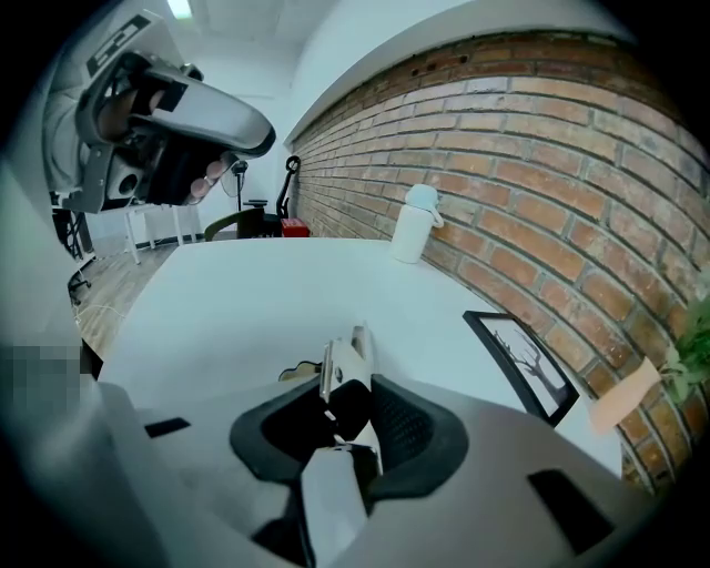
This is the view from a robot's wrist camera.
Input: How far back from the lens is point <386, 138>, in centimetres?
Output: Somewhere near 49.3cm.
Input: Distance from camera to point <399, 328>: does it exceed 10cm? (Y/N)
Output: Y
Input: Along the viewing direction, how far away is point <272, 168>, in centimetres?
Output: Roughly 190.5cm.
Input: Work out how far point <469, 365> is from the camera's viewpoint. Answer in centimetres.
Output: It's about 16.3cm away.
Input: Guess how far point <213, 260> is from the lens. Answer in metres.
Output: Roughly 0.247m from the viewpoint.
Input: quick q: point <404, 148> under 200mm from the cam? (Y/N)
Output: N
